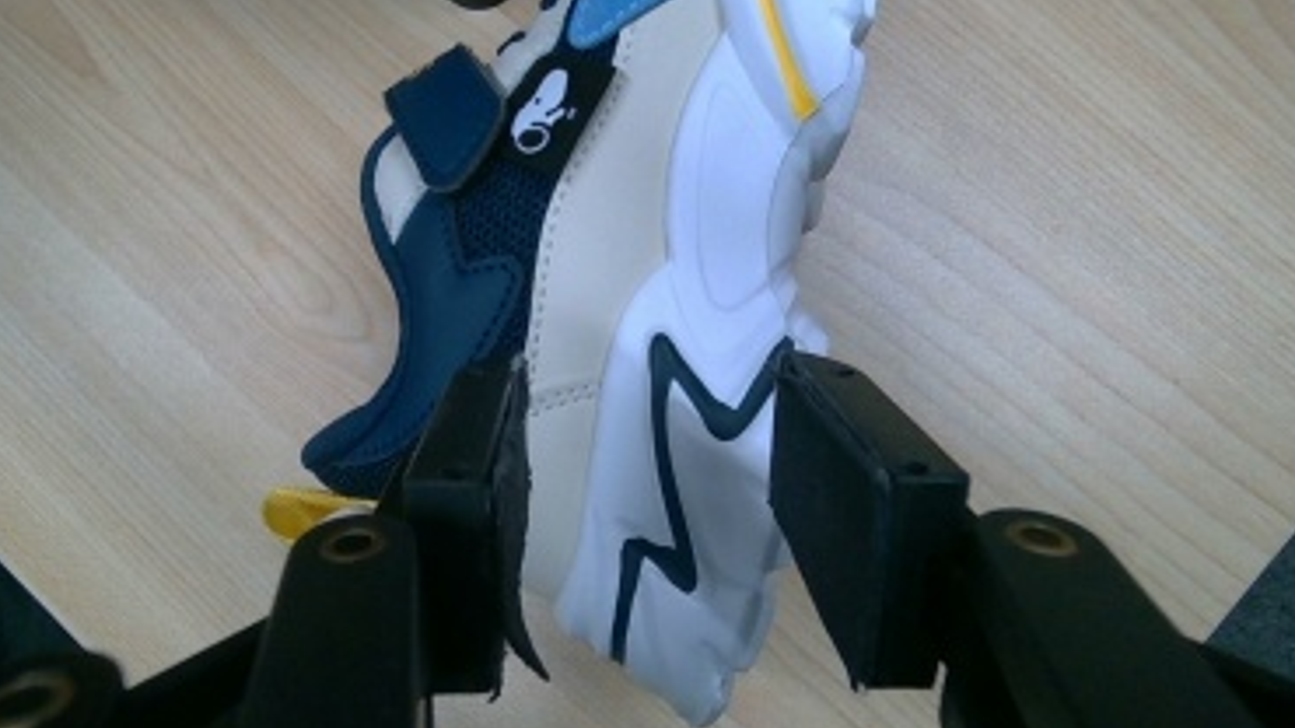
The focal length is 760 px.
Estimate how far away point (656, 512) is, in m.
0.131
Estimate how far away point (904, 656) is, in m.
0.074
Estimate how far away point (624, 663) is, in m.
0.145
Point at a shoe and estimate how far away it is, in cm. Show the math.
Position in the image: (600, 260)
Opposite edges: (383, 259), (824, 339)
Apparent size = sqrt((824 - 383)^2 + (339 - 259)^2) = 448 px
Actual size: about 8.4 cm
Distance from the camera = focal length * actual size / apparent size = 760 * 8.4 / 448 = 14.2 cm
